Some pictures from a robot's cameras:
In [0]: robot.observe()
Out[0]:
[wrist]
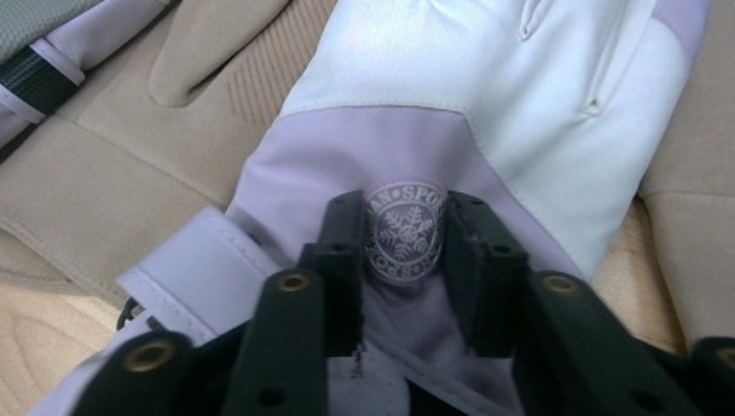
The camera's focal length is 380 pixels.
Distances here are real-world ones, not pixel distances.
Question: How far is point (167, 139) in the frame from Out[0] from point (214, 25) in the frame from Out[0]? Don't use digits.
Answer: fifty-nine millimetres

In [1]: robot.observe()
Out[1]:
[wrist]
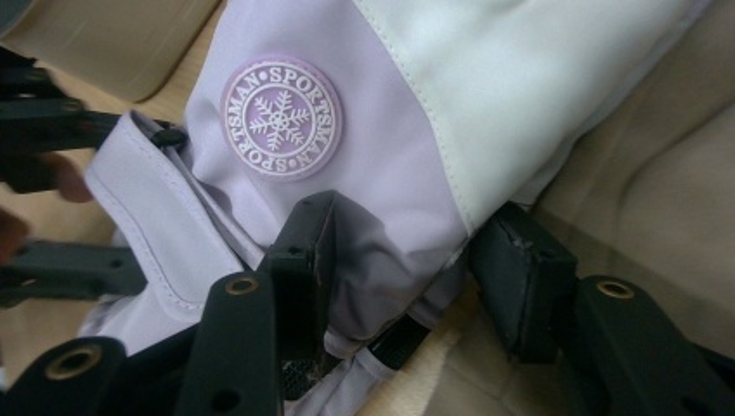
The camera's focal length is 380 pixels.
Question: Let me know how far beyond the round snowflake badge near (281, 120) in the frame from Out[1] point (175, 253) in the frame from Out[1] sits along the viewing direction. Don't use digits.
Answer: thirty-four millimetres

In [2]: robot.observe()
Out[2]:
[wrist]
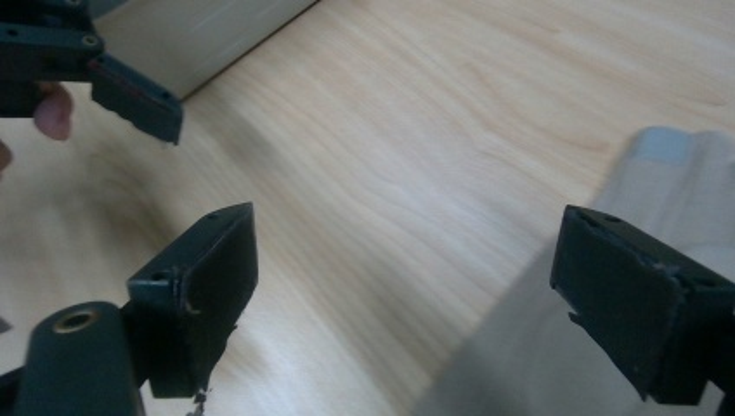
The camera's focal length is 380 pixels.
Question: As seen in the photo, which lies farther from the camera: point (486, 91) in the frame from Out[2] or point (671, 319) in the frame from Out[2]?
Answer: point (486, 91) in the frame from Out[2]

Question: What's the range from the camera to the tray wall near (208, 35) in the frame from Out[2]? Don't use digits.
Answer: two hundred forty-eight millimetres

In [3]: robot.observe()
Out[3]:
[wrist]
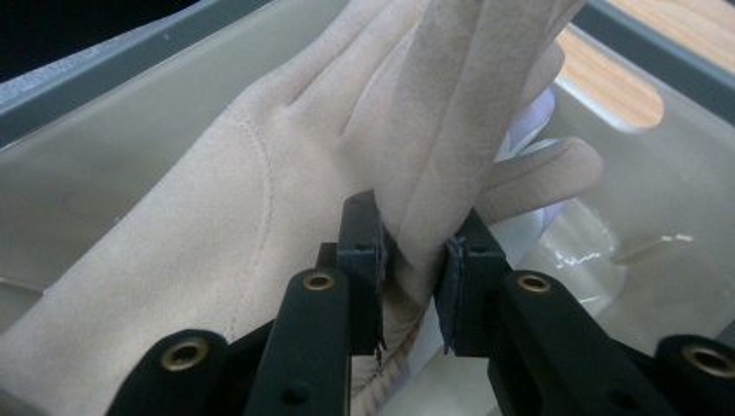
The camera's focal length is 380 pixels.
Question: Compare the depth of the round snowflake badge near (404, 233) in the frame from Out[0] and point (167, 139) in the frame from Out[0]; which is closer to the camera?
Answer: the round snowflake badge near (404, 233) in the frame from Out[0]

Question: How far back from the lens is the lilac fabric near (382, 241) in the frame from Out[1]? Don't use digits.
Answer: eighty-nine millimetres

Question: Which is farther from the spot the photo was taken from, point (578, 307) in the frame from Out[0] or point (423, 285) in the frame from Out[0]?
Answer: point (423, 285) in the frame from Out[0]

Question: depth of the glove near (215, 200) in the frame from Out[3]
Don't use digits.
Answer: one hundred one millimetres

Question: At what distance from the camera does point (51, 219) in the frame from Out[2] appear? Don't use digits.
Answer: two hundred thirty-five millimetres

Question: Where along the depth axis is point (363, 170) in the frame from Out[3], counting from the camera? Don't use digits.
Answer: one hundred ten millimetres

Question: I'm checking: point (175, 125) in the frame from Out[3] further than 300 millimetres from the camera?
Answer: no

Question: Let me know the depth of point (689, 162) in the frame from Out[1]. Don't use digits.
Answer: one hundred two millimetres

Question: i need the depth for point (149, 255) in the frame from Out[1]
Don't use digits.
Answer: one hundred twenty-nine millimetres

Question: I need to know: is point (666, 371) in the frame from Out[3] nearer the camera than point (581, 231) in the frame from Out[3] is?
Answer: yes

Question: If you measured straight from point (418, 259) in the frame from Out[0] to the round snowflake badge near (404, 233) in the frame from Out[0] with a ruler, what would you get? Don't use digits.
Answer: seven millimetres

